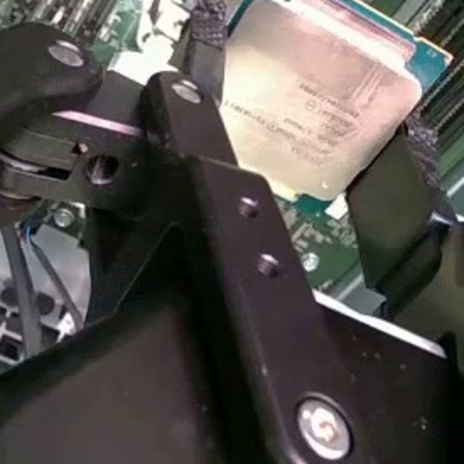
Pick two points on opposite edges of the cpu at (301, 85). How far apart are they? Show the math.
True size ~ 4.2 cm
Edge pixels: (227, 41), (387, 138)
Size in pixels = sqrt((387 - 227)**2 + (138 - 41)**2) = 187 px
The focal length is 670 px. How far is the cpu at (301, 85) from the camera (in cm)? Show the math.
Depth = focal length * true size / size in pixels = 670 * 4.2 / 187 = 15.0 cm
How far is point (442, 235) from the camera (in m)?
0.12
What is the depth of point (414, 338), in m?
0.09
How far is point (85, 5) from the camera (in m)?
0.21
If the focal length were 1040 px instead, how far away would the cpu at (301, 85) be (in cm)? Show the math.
Depth = focal length * true size / size in pixels = 1040 * 4.2 / 187 = 23.4 cm
